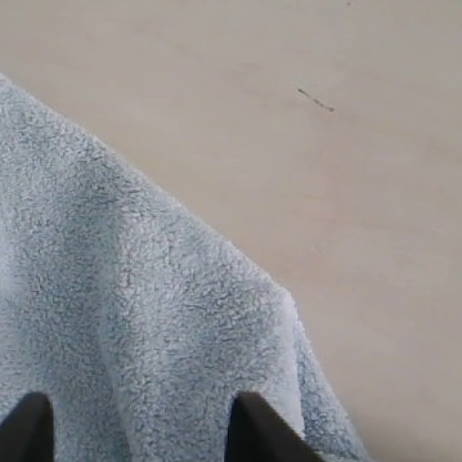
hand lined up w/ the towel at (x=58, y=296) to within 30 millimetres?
nope
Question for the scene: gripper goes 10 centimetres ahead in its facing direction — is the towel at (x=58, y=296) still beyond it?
yep
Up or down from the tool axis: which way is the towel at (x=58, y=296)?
down
